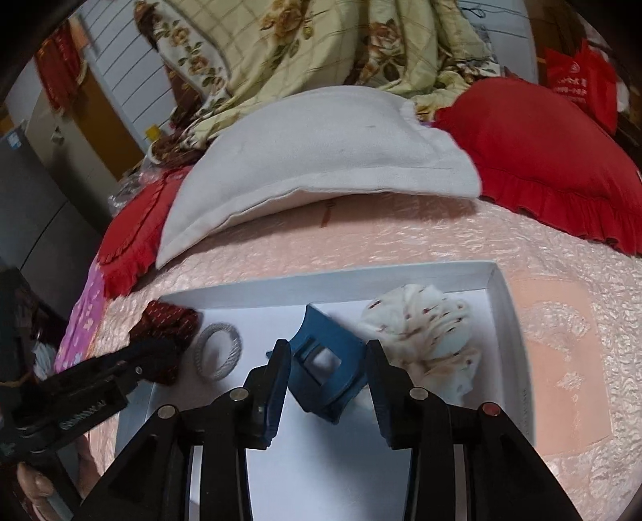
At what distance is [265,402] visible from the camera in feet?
0.250

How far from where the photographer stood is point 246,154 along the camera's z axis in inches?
9.06

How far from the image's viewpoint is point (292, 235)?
0.269 meters

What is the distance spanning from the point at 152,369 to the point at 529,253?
12.59 inches

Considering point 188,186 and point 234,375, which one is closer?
point 234,375

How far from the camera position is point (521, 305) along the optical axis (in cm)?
14.2

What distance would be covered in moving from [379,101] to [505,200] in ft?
0.591

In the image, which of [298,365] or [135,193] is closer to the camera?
[298,365]

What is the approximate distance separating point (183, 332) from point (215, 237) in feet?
0.517

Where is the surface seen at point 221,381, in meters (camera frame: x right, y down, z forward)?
(-0.088, 0.084, 0.191)

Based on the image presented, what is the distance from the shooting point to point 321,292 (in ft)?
0.639

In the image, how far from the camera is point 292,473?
0.433ft

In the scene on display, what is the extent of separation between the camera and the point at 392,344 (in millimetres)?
136

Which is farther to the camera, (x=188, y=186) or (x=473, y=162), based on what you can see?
(x=188, y=186)

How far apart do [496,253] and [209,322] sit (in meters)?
0.282

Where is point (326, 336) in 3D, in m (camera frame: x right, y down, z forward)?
(0.002, 0.032, 0.150)

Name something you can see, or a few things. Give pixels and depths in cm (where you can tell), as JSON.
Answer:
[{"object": "cream scrunchie", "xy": [425, 336], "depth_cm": 12.9}, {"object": "box", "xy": [321, 276], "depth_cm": 18.3}, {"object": "silver ring", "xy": [218, 353]}]

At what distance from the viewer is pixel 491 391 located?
121 mm
